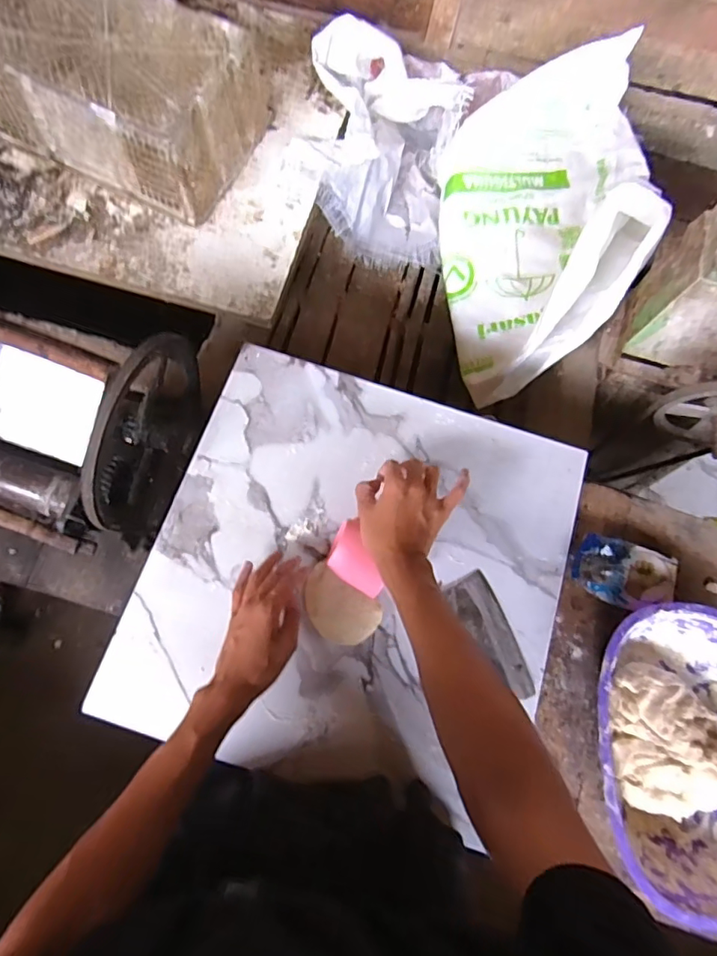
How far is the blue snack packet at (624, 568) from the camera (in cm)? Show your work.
Edge pixels: (573, 558), (674, 592)
Physical size ≈ 13.6 cm
Size in pixels = √((674 − 573)² + (592 − 558)²) = 107 px
Focal length ≈ 520 px
Distance = focal length × physical size / size in pixels = 520 × 13.6 / 107 = 66.1 cm
